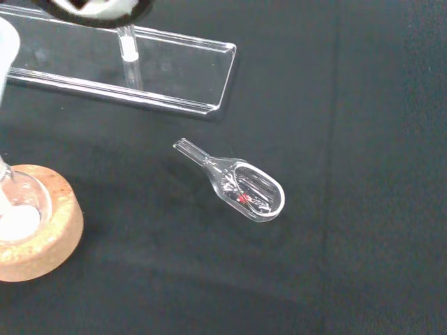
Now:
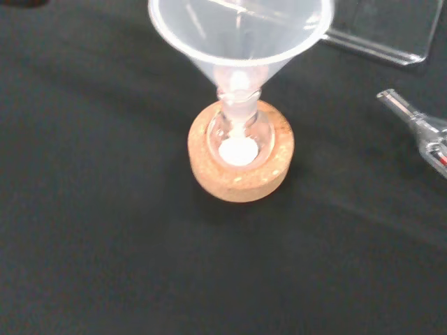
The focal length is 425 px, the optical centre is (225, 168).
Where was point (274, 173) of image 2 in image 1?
[49, 240]
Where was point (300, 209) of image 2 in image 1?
[94, 275]
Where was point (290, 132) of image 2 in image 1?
[71, 194]
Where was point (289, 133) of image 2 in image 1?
[69, 195]
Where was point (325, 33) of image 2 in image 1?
[124, 93]
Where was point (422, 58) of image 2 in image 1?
[217, 106]
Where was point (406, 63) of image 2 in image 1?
[204, 112]
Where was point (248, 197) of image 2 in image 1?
[29, 272]
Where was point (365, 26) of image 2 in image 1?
[165, 84]
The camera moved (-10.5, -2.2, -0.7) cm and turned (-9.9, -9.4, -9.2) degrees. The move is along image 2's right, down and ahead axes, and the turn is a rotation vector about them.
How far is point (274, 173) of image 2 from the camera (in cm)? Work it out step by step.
Match in image 1: (49, 240)
Lens distortion: small
Corrected for the turn = (49, 240) rotated by (9.9, 9.4, 9.2) degrees = (124, 142)
Parallax in x = 124 − 274 = -150 px
Pixels from centre = 124 − 225 = -101 px
Depth = (focal length × move right − pixels from centre × move ahead) ÷ parallax = (425 × (-10.5) − (-101) × (-0.7)) ÷ (-150) = (-4462.5 − 70.7) ÷ (-150) = -4533.2 ÷ (-150) = 30.2 cm
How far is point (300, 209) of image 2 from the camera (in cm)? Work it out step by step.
Match in image 1: (94, 275)
Lens distortion: small
Corrected for the turn = (94, 275) rotated by (9.9, 9.4, 9.2) degrees = (161, 182)
Parallax in x = 161 − 300 = -139 px
Pixels from centre = 161 − 225 = -64 px
Depth = (focal length × move right − pixels from centre × move ahead) ÷ parallax = (425 × (-10.5) − (-64) × (-0.7)) ÷ (-139) = (-4462.5 − 44.8) ÷ (-139) = -4507.3 ÷ (-139) = 32.4 cm
